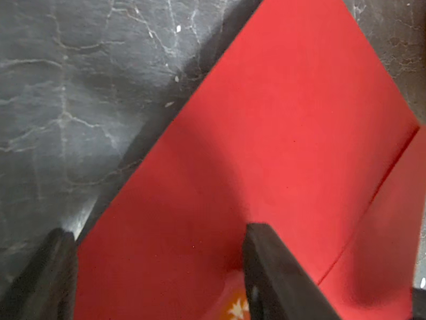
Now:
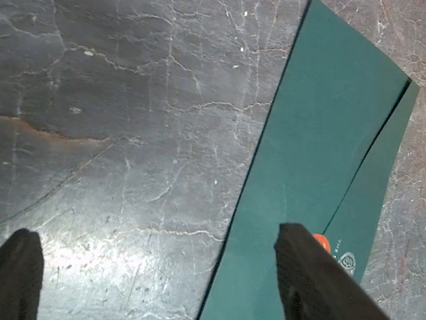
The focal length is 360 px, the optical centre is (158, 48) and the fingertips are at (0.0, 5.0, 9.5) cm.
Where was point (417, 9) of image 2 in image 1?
out of view
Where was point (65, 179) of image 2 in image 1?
out of view
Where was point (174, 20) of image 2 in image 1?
[65, 59]
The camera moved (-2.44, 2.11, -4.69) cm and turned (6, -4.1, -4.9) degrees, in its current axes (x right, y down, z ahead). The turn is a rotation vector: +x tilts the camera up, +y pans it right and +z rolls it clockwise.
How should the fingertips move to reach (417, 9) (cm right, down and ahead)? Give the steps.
Same point in image 1: out of view, so can't triangulate
Depth by eye ≈ 22.2 cm
Right of the camera ≈ 16.0 cm
Down from the camera ≈ -2.2 cm
From the fingertips = (right, down, depth) - fingertips = (16.0, -2.2, 22.2) - (0.0, 5.0, 9.5) = (16.0, -7.2, 12.7) cm
Between the fingers? no
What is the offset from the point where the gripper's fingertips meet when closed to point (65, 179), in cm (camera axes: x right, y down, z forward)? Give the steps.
Same point in image 1: out of view, so can't triangulate
Depth by eye ≈ 12.3 cm
Right of the camera ≈ -3.2 cm
Down from the camera ≈ 4.2 cm
From the fingertips = (right, down, depth) - fingertips = (-3.2, 4.2, 12.3) - (0.0, 5.0, 9.5) = (-3.2, -0.8, 2.8) cm
Between the fingers? no
